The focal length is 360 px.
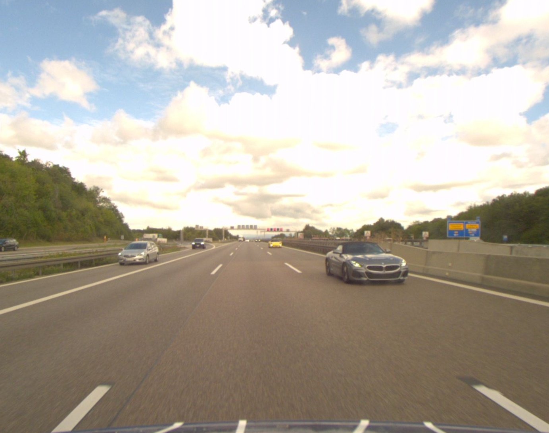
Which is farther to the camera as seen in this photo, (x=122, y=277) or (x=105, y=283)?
(x=122, y=277)

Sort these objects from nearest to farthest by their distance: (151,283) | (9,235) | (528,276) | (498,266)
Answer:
(528,276), (498,266), (151,283), (9,235)

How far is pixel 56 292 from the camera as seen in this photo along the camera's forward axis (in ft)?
36.3

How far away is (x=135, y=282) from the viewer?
13385mm

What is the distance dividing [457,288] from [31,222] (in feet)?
228

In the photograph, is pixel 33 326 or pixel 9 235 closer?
pixel 33 326

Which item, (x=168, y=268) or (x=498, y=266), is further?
(x=168, y=268)

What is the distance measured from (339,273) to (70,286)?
10.0 metres

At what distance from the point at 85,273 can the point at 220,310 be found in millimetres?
12481

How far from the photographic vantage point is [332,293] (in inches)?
410

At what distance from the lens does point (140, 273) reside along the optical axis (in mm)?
16575

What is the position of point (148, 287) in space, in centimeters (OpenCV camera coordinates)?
(-448, 248, 1214)

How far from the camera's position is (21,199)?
66.4m

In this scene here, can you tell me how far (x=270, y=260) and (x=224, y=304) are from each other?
56.9ft

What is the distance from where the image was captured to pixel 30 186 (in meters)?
67.2

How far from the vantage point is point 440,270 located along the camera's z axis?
44.1 feet

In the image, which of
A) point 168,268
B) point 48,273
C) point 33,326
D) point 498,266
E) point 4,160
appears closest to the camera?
point 33,326

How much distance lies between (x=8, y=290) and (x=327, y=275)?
1166 centimetres

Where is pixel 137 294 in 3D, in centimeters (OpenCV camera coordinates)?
(-422, 238, 1051)

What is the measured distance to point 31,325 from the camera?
671 centimetres

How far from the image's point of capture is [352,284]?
12.3 m

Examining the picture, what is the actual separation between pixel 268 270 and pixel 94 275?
326 inches

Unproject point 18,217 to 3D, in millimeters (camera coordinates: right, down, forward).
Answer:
(-43136, 174, 56835)
